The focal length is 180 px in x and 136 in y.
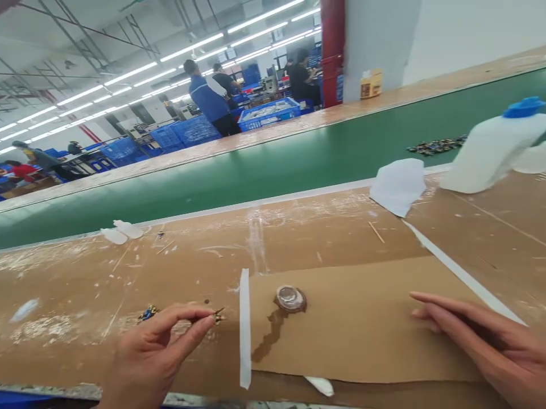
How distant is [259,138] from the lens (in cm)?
99.8

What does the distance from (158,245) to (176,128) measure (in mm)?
3454

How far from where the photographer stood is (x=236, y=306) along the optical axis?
28.3 centimetres

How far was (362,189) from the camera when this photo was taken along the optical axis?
0.457 meters

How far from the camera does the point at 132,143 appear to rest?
3704 mm

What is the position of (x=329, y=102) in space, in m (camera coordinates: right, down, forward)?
(0.625, -1.552, 2.156)

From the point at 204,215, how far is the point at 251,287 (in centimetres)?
29.4

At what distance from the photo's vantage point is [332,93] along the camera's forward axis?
2.034 meters

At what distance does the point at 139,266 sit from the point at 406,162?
2.304 ft

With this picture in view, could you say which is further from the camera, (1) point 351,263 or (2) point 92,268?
(2) point 92,268

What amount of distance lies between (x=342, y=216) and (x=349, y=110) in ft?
3.410

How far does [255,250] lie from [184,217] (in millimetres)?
278

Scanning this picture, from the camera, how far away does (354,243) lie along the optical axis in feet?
1.134

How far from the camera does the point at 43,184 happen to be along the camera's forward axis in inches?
165.97

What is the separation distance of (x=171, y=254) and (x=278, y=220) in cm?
27.3

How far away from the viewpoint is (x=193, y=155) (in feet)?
3.643

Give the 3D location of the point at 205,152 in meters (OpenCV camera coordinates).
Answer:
(-0.439, -0.448, 1.084)

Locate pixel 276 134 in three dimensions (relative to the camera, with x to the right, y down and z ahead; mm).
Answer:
(16, -527, 1011)

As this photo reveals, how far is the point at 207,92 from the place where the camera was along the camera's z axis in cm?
211.6
